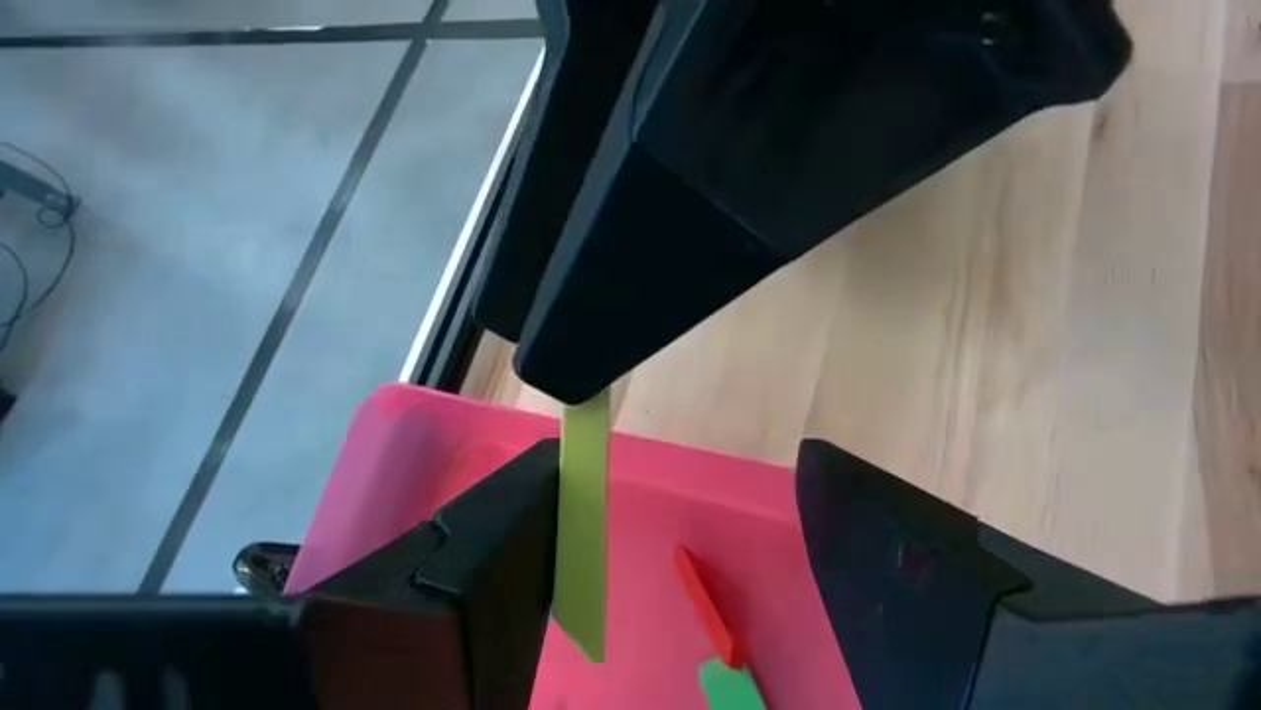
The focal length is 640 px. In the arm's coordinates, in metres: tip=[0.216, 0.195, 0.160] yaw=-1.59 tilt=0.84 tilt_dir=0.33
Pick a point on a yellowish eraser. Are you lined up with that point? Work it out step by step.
Yellowish eraser: at (586, 523)
Going straight down, the gripper lands at: (815, 572)
Error right in the picture ≈ -0.012 m
Error up in the picture ≈ -0.010 m (as if seen from straight overhead; perspective puts the point's pixel above the landing spot)
Picture right, in the arm's axes = (cos(yaw), sin(yaw)) = (cos(-1.59), sin(-1.59)) = (-0.019, -1.000)
Picture up, in the arm's axes = (-sin(yaw), cos(yaw)) = (1.000, -0.019)
Move = error right * picture right + error up * picture up = -0.012 * (-0.019, -1.000) + (-0.010) * (1.000, -0.019) = (-0.010, 0.012) m
Goal = tip + move = (0.216, 0.195) + (-0.010, 0.012) = (0.206, 0.207) m
Distance to move = sqrt((-0.010)^2 + 0.012^2) = 0.016 m
Lined up (within 0.02 m)? 0.016 < 0.02, so yes
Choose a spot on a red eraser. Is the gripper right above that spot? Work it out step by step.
Red eraser: at (710, 608)
Going straight down, the gripper lands at: (815, 572)
Error right in the picture ≈ -0.041 m
Error up in the picture ≈ -0.013 m
Picture right, in the arm's axes = (cos(yaw), sin(yaw)) = (cos(-1.59), sin(-1.59)) = (-0.019, -1.000)
Picture up, in the arm's axes = (-sin(yaw), cos(yaw)) = (1.000, -0.019)
Move = error right * picture right + error up * picture up = -0.041 * (-0.019, -1.000) + (-0.013) * (1.000, -0.019) = (-0.012, 0.041) m
Goal = tip + move = (0.216, 0.195) + (-0.012, 0.041) = (0.204, 0.236) m
Distance to move = sqrt((-0.012)^2 + 0.041^2) = 0.043 m
Lined up (within 0.02 m)? 0.043 >= 0.02, so no
